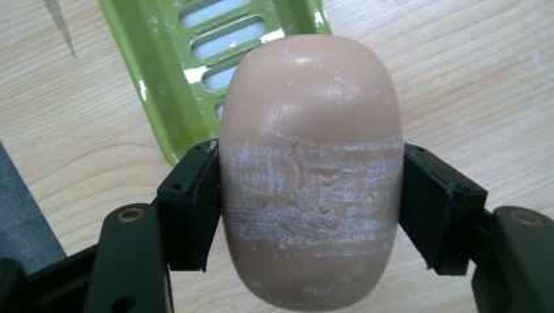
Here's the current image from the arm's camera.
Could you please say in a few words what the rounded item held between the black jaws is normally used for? Washing hands or body
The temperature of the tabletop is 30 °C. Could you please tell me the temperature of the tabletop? The temperature of the tabletop is 30 °C.
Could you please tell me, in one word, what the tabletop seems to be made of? Wood
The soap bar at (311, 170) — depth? 7.5 cm
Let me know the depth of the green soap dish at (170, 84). 14.7 cm
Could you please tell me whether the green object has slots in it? Yes, the green object has slots in it.
